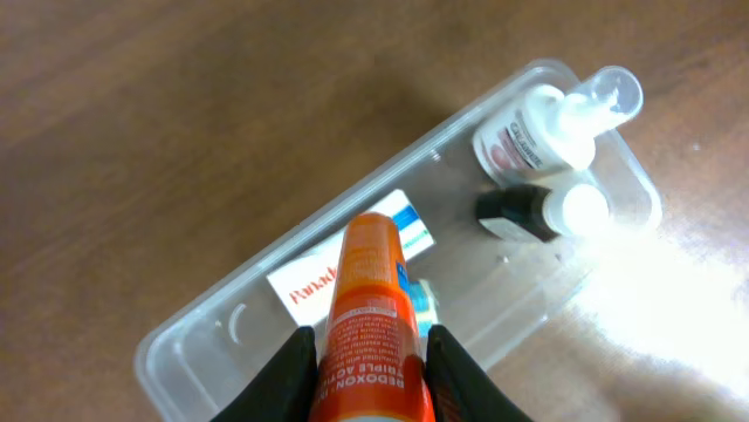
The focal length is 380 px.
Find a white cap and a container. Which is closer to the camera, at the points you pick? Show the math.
White cap: at (576, 205), depth ≈ 21.9 cm
Container: at (503, 283), depth ≈ 33.2 cm
Comparison: 21.9 < 33.2
Closer to the camera: white cap
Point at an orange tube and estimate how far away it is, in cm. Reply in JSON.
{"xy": [370, 388], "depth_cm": 7.4}
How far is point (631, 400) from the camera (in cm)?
33.7
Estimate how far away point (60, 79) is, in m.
0.307
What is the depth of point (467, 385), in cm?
6.4
